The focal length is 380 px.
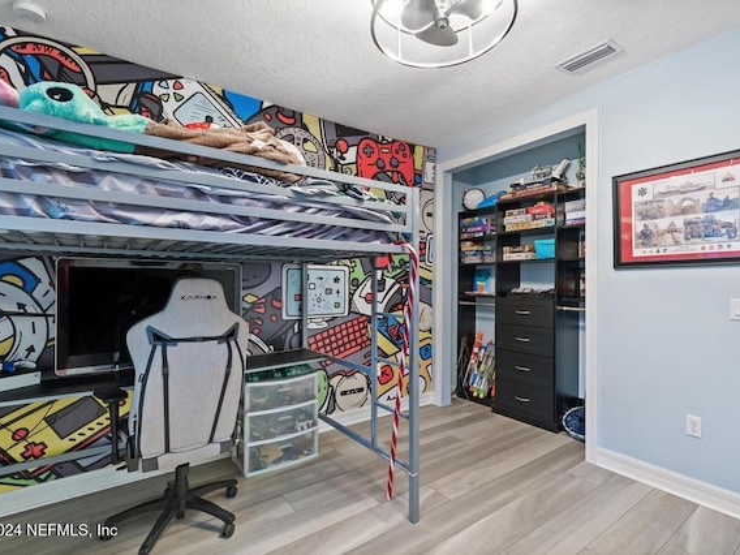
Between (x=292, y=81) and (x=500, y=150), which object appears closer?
(x=292, y=81)

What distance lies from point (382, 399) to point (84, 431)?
81.7 inches

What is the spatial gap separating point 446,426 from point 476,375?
774mm

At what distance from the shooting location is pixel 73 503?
2080mm

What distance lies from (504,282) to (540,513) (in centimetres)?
194

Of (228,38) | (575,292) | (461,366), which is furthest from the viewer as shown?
(461,366)

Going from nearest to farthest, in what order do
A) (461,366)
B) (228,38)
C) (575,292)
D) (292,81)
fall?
(228,38), (292,81), (575,292), (461,366)

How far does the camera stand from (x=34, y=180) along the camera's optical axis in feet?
3.83

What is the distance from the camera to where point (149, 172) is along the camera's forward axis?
131 centimetres

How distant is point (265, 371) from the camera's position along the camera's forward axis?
251 centimetres

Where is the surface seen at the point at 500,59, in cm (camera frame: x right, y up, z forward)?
(76, 126, 215)

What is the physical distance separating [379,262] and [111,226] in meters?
1.84

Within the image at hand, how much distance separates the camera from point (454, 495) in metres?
2.05

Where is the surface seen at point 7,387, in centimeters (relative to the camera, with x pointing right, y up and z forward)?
(-165, -50, 181)

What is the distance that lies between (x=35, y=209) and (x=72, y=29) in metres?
1.54

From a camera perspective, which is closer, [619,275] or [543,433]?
[619,275]

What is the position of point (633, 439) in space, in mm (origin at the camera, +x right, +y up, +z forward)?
(1611, -989, 2229)

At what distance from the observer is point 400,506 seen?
1969 millimetres

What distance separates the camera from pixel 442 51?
2.12 m

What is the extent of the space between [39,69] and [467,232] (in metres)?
3.26

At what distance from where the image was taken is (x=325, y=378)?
9.93 ft

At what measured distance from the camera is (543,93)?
8.36 ft

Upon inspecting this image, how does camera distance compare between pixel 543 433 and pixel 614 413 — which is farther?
pixel 543 433
